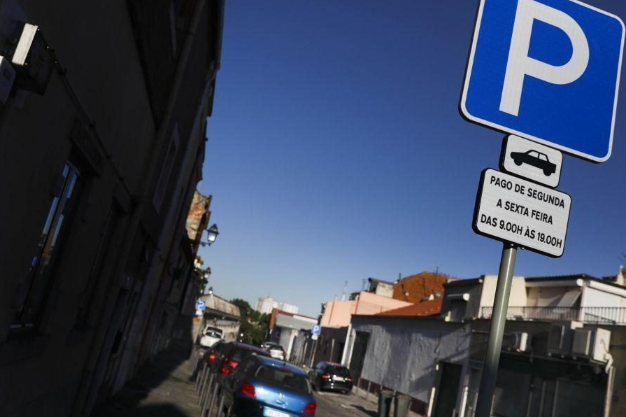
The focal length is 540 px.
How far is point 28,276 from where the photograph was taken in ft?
16.9

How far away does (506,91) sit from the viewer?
9.30 feet

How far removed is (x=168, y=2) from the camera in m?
7.91

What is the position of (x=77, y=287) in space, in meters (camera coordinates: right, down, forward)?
(-3.07, 1.03, 7.03)

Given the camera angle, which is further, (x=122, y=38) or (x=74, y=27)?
(x=122, y=38)

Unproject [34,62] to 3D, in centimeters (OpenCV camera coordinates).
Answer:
(-186, -97, 357)

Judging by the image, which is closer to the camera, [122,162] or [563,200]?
[563,200]

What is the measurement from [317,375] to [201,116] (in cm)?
1651

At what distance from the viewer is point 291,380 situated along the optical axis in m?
11.3

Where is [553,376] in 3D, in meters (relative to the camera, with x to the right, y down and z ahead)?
(8.34, 5.83, 18.64)

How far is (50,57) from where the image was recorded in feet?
12.9

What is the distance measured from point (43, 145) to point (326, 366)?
25.3 metres

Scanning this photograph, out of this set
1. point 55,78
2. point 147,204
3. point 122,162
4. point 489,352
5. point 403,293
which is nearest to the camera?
point 489,352

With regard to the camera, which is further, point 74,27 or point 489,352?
point 74,27

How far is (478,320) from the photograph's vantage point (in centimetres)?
2416

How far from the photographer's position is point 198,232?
35.6 meters

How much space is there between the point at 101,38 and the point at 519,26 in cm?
416

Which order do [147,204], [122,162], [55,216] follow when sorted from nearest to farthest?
[55,216] → [122,162] → [147,204]

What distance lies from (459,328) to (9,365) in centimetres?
2296

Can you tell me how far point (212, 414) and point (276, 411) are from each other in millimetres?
1300

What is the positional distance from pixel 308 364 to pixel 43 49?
4964 cm

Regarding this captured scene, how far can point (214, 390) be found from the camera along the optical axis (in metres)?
11.5

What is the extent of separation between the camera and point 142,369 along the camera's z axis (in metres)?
18.9
